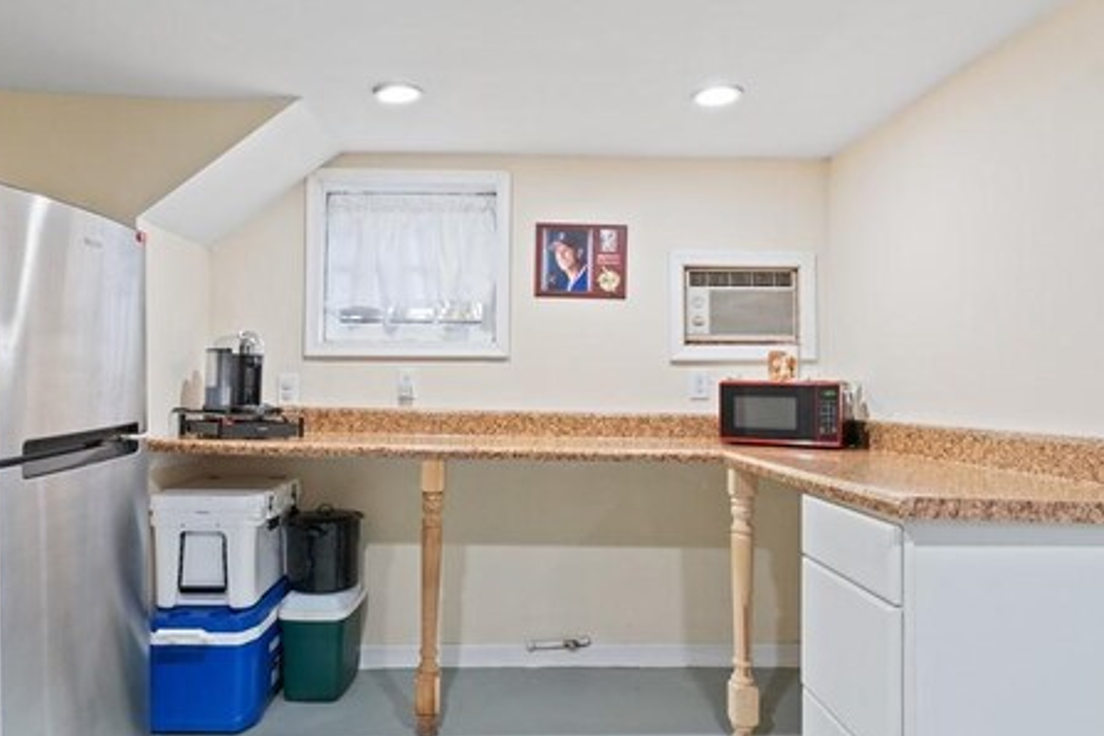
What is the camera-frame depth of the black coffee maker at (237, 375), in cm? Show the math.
Opposite edges: (240, 332), (240, 409)
True span parallel to the image plane ≈ 27.5 cm
Span in the image = 409 - 332 = 77 px
Focal length ≈ 770 px
Distance from the camera = focal length · true span / span in the image = 770 · 27.5 / 77 = 275.0 cm
